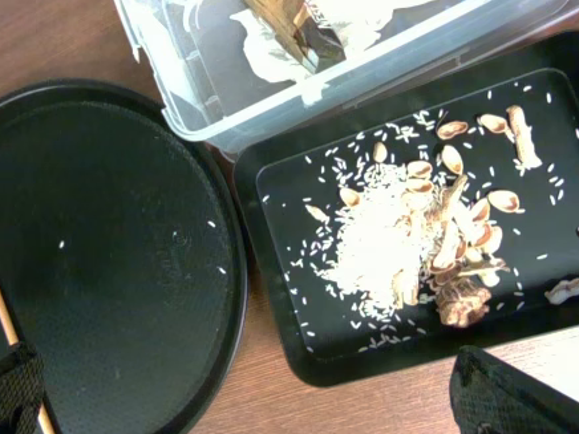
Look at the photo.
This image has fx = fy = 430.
Q: Depth order question: does the surface at x=333, y=44 come after the surface at x=387, y=21 going away from the camera? Answer yes or no.
A: no
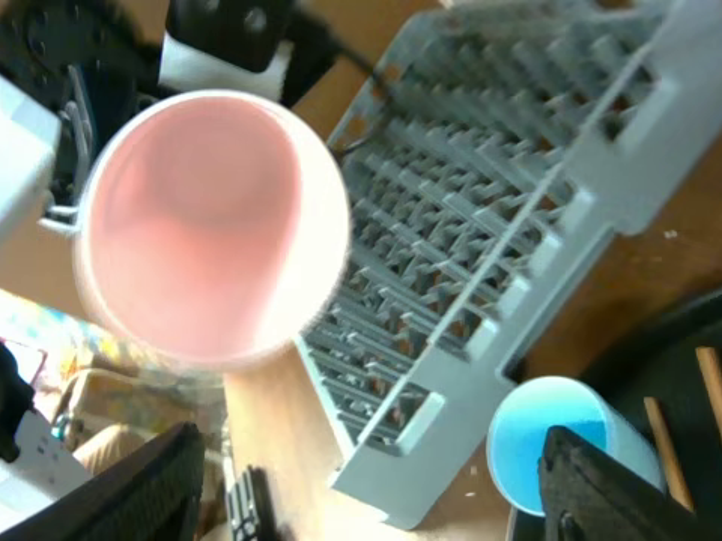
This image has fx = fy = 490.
Q: Depth order question: does the surface at x=3, y=32 come after the surface at x=459, y=101 going away from the camera? Answer yes or no.
A: no
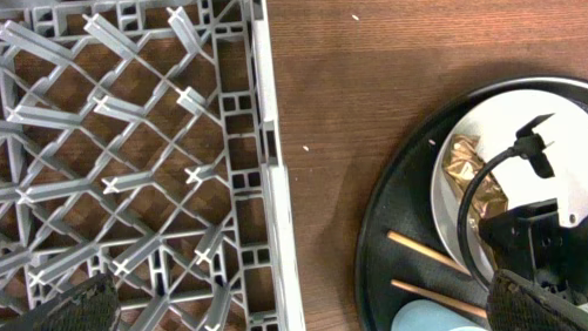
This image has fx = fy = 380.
Q: Depth order question: does the surface at x=51, y=54 come after the surface at x=587, y=178 going away from the camera? Answer yes or no.
A: yes
